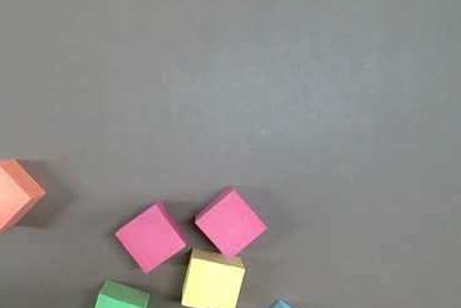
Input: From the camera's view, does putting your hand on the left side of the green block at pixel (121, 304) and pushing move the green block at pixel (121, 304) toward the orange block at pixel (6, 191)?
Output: no
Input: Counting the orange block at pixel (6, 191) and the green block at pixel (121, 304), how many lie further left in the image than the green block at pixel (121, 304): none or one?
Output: one
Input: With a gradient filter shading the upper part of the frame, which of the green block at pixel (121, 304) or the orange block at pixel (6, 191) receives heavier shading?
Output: the orange block
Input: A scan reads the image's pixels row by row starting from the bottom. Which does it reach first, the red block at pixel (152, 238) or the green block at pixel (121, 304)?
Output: the green block
